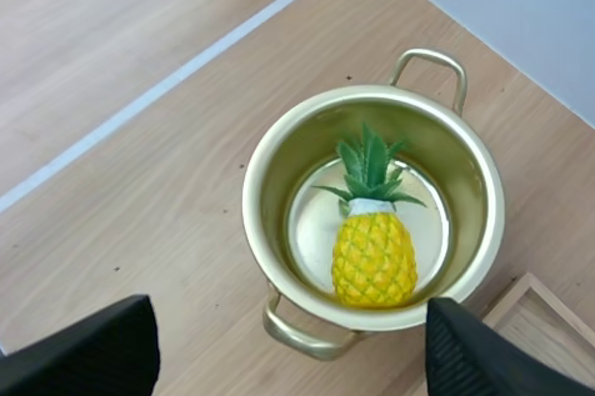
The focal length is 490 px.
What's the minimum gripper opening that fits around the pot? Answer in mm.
Approximately 162 mm

